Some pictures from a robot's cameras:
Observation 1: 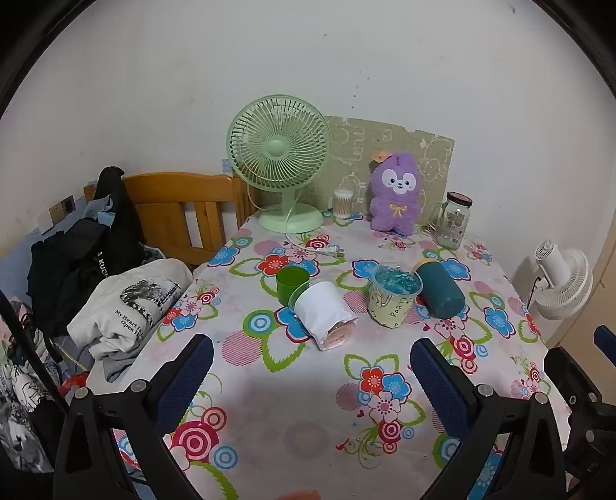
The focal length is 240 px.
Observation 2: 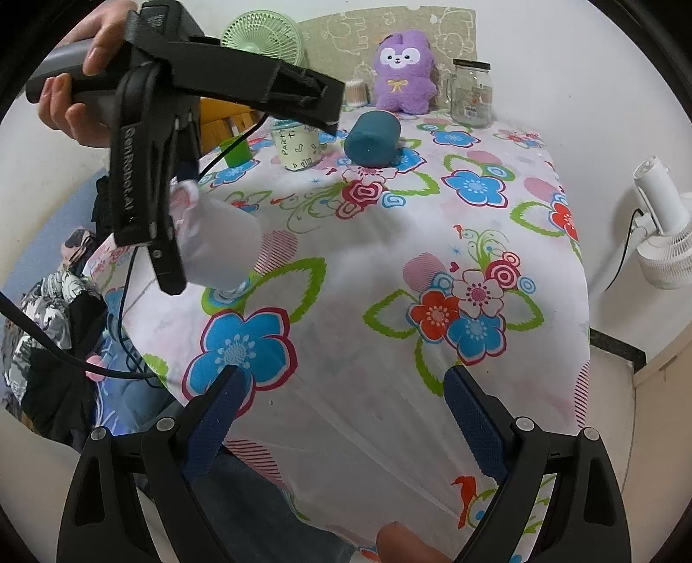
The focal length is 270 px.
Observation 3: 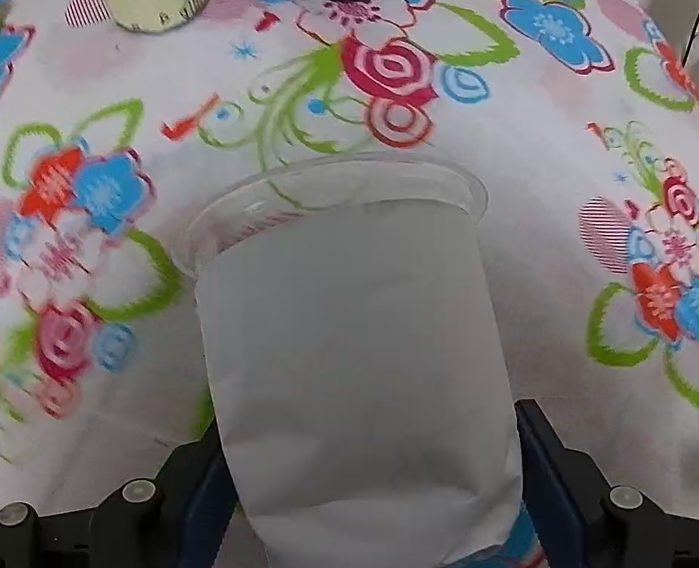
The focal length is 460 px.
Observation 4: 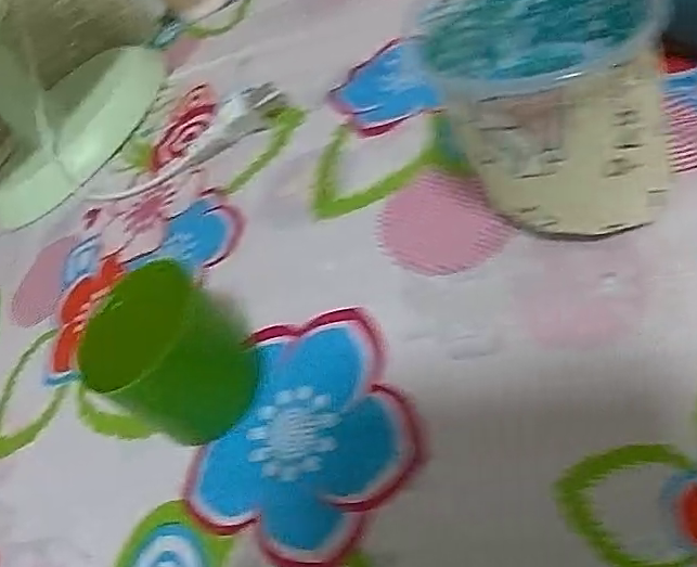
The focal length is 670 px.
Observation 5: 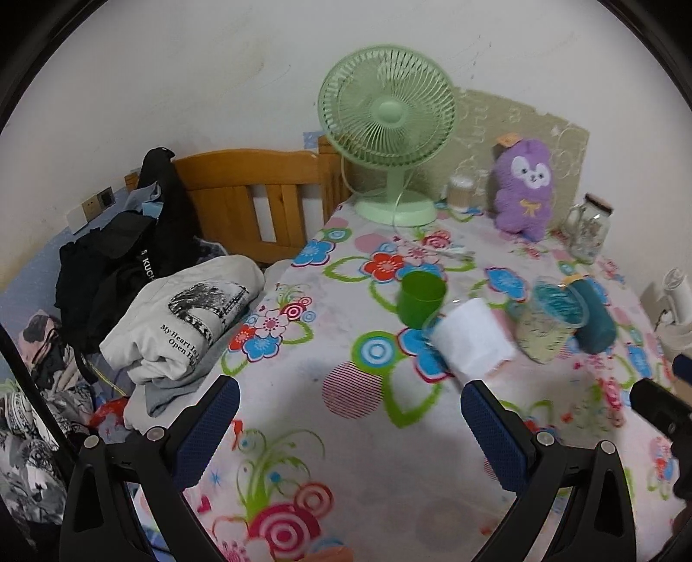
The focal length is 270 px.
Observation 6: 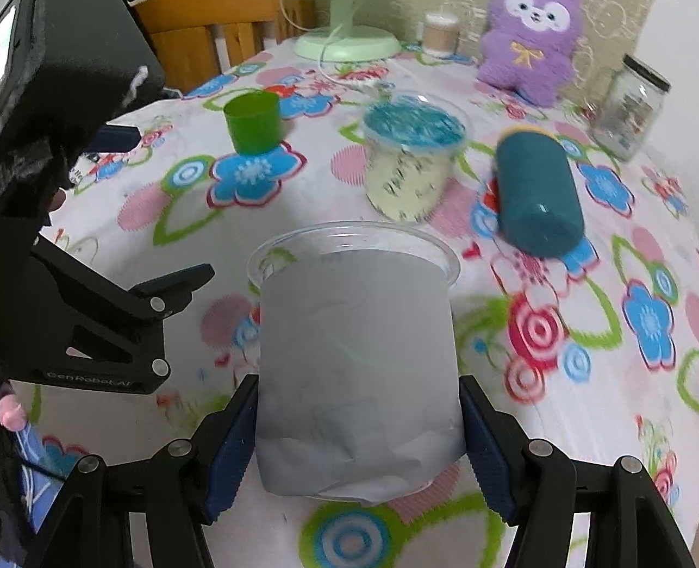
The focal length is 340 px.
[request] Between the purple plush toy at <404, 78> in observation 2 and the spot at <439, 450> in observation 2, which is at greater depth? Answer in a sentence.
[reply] The purple plush toy at <404, 78> in observation 2 is deeper.
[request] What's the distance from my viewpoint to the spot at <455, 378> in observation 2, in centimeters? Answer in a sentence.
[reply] The spot at <455, 378> in observation 2 sits about 10.0 cm away.
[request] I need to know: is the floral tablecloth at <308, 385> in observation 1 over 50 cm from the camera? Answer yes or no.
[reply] no
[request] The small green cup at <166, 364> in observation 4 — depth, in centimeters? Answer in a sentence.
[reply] Its depth is about 20.2 cm.
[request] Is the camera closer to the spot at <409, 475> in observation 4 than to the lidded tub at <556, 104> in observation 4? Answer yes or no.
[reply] no
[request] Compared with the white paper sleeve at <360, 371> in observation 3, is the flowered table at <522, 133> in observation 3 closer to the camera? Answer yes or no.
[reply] no
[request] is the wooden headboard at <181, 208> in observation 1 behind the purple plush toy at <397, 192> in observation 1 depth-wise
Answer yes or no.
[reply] yes
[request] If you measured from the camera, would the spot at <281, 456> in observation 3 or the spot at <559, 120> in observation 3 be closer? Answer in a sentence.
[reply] The spot at <281, 456> in observation 3 is in front.
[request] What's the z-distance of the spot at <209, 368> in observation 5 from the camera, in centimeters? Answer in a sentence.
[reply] It's about 40.1 cm away.
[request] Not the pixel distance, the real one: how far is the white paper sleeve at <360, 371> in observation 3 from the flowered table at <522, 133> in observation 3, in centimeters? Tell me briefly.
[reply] About 16.5 cm, straight-line.
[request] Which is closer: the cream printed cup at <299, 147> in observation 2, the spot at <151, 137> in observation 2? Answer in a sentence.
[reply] It's the spot at <151, 137> in observation 2.
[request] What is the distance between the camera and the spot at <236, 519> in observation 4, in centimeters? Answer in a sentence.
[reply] I'd say 20.6 cm.
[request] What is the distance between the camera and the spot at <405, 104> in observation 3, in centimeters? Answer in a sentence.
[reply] The spot at <405, 104> in observation 3 sits about 19.8 cm away.
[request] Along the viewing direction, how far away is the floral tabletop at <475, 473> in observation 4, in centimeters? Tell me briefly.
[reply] About 18.0 cm from the camera.
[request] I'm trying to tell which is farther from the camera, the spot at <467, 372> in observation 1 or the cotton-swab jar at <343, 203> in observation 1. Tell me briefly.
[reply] Looks like the cotton-swab jar at <343, 203> in observation 1.
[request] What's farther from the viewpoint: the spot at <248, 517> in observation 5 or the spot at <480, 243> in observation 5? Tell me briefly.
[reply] The spot at <480, 243> in observation 5, I'd say.
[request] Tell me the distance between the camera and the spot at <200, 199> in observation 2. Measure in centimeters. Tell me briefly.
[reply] Around 13.9 cm.
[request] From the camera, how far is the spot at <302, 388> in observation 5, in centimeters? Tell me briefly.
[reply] Around 24.4 cm.
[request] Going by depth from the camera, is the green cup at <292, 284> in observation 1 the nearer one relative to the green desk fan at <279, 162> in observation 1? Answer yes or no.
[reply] yes
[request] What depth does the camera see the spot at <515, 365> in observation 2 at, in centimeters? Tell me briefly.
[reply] Close to 13.9 cm.
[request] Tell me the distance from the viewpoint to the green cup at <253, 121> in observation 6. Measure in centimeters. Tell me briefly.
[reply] Roughly 26.0 cm from the viewpoint.
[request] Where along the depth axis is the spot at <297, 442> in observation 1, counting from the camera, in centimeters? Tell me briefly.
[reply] 20.4 cm from the camera.
